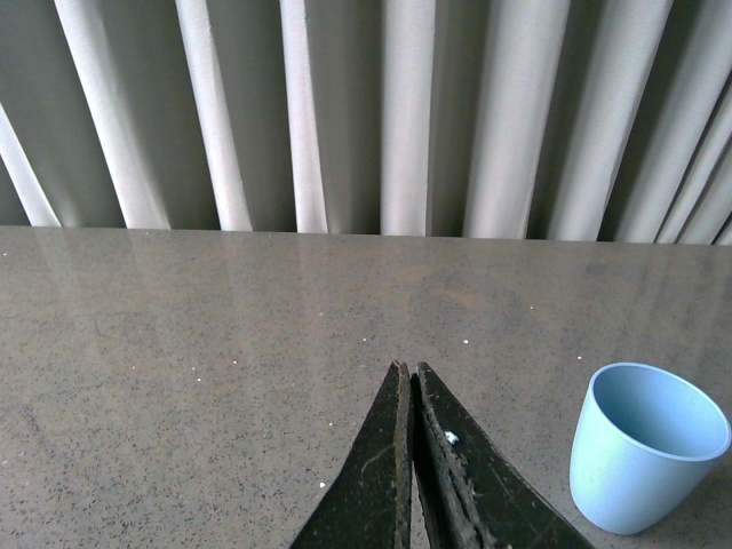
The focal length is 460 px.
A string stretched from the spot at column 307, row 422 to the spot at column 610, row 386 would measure nine inches.
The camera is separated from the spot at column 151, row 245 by twenty-seven inches.
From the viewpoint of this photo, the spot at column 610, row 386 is twelve inches away.
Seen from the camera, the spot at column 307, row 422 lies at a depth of sixteen inches.
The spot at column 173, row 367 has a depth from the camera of eighteen inches.
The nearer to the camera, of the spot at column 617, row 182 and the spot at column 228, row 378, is the spot at column 228, row 378.
